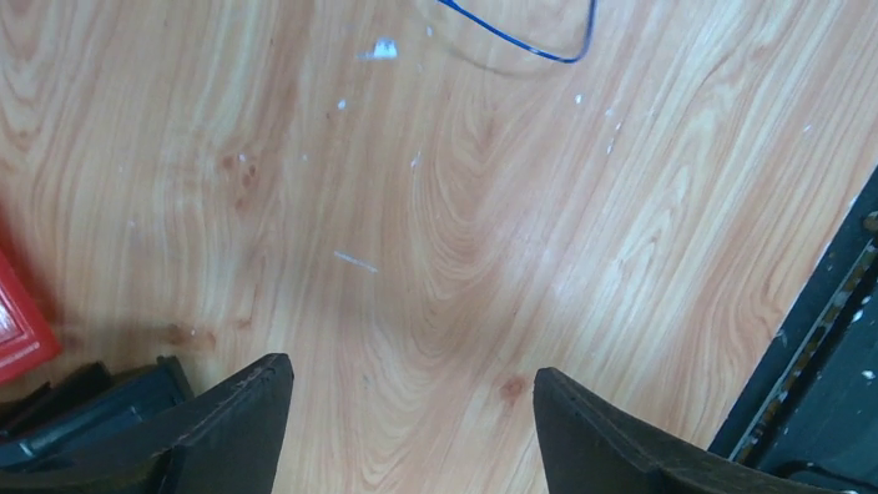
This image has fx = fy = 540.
the black rail at pixel x=861, y=324 along-axis offset from the fingertips: 8.6 cm
the black rail at pixel x=861, y=324 left-right relation to gripper: right
